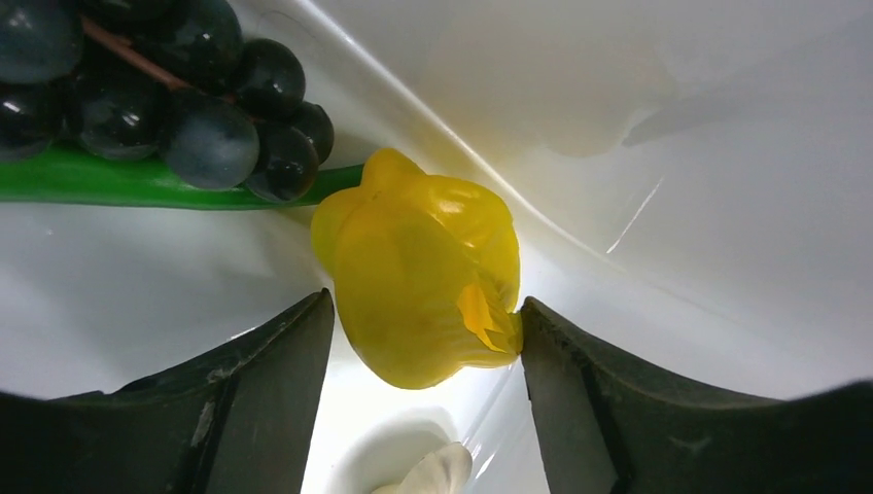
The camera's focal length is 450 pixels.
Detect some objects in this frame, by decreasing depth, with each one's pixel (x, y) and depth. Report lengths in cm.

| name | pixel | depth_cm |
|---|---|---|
| green chili pepper | [61, 174] | 9.3 |
| black grape bunch | [179, 81] | 8.9 |

